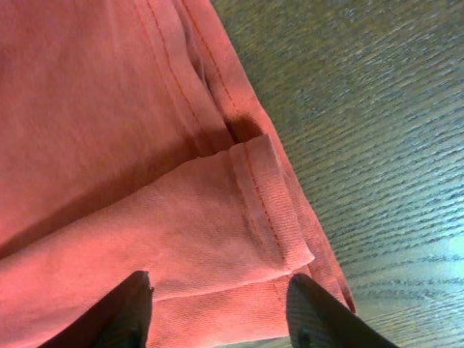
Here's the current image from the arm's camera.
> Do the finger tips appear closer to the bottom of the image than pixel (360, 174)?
yes
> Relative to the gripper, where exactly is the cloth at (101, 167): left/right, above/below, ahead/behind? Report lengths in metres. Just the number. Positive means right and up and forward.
(-0.054, 0.013, 0.060)
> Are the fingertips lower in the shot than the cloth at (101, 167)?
yes
